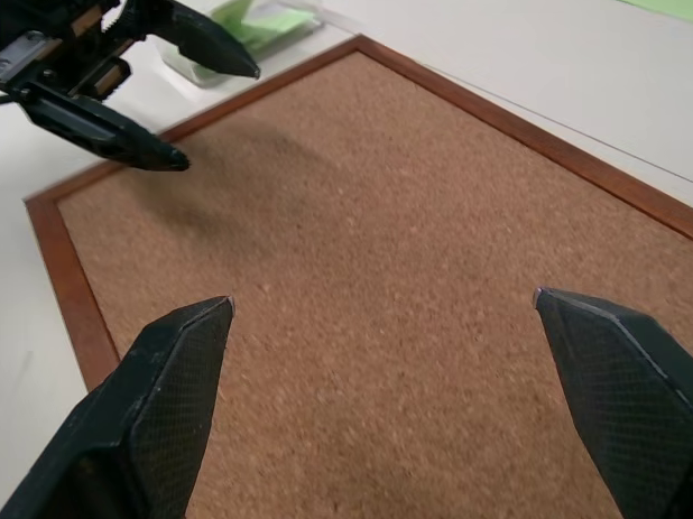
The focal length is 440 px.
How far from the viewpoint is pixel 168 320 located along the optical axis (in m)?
0.08

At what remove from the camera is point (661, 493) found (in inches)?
2.48

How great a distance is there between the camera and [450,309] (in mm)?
208

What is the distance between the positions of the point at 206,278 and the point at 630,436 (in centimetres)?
20.6

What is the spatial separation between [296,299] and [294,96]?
18.3cm

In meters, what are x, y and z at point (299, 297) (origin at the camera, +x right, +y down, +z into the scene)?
(-0.023, 0.019, 0.222)

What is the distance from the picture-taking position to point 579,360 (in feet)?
0.28

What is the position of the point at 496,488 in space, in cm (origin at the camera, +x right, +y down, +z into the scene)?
(5.5, 8.4, 16.1)

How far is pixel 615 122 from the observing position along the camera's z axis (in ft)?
0.96

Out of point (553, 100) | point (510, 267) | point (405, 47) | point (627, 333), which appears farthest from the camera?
point (405, 47)

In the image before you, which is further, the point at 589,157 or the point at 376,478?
the point at 589,157

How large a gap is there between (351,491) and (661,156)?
0.27m

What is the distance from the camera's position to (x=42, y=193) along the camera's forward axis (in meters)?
0.30

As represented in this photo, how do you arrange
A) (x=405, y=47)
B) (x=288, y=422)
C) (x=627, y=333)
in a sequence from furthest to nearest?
(x=405, y=47), (x=288, y=422), (x=627, y=333)

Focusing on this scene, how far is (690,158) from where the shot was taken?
265 mm

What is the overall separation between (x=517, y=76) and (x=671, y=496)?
0.34m

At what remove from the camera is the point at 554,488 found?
15.9cm

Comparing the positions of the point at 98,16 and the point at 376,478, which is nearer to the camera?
the point at 376,478

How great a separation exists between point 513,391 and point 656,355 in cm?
12.4

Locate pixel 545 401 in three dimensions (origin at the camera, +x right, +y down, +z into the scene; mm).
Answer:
(81, 58, 177)

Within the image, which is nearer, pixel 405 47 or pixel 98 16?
pixel 98 16

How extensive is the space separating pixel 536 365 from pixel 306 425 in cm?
10.0

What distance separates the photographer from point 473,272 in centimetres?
21.9
